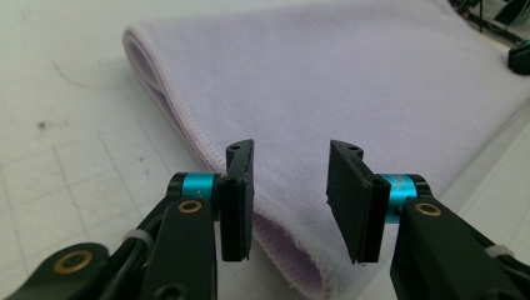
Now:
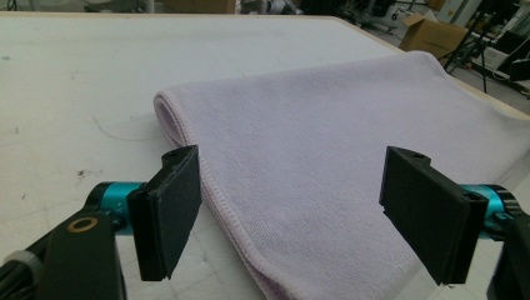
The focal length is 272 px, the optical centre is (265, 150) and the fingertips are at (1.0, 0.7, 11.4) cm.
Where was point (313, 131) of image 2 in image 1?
[308, 73]
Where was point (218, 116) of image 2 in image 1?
[199, 55]
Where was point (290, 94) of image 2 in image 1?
[281, 32]
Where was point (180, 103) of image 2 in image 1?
[154, 39]
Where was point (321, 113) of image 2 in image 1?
[318, 53]
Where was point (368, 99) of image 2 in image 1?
[367, 39]
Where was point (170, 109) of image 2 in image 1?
[142, 47]
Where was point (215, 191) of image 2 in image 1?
[199, 136]
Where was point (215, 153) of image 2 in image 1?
[197, 95]
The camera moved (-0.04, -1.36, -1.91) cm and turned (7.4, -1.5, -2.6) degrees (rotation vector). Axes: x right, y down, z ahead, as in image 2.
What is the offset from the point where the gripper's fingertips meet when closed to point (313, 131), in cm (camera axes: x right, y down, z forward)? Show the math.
Match in image 1: (308, 73)
Lens distortion: small
Corrected for the turn = (308, 73) rotated by (-7.4, 1.5, 2.6) degrees = (317, 112)
Shift in y = 112 − 131 = -19 px
Pixels from centre = 112 − 150 = -38 px
Depth = (focal length × move down − pixels from centre × move ahead) / shift = (272 × (-1.36) − (-38) × (-1.91)) / (-19) = (-369.92 − 72.58) / (-19) = -442.5 / (-19) = 23.3 cm
Right of the camera = (x − centre x) × depth / focal length = (313 − 265) × 23.3 / 272 = 4.1 cm
Down from the camera = (y − centre y) × depth / focal length = (131 − 150) × 23.3 / 272 = -1.6 cm
From the fingertips = (right, down, depth) − fingertips = (4.1, -1.6, 23.3) − (1.0, 0.7, 11.4) = (3.1, -2.3, 11.9) cm
Between the fingers? no
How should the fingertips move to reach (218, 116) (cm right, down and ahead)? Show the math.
Match in image 1: (199, 55)
Lens distortion: small
Corrected for the turn = (199, 55) rotated by (-7.4, 1.5, 2.6) degrees = (212, 91)
Shift in y = 91 − 116 = -25 px
Pixels from centre = 91 − 150 = -59 px
Depth = (focal length × move down − pixels from centre × move ahead) / shift = (272 × (-1.36) − (-59) × (-1.91)) / (-25) = (-369.92 − 112.69) / (-25) = -482.61 / (-25) = 19.3 cm
Right of the camera = (x − centre x) × depth / focal length = (218 − 265) × 19.3 / 272 = -3.3 cm
Down from the camera = (y − centre y) × depth / focal length = (116 − 150) × 19.3 / 272 = -2.4 cm
From the fingertips = (right, down, depth) − fingertips = (-3.3, -2.4, 19.3) − (1.0, 0.7, 11.4) = (-4.3, -3.1, 7.9) cm
Between the fingers? no
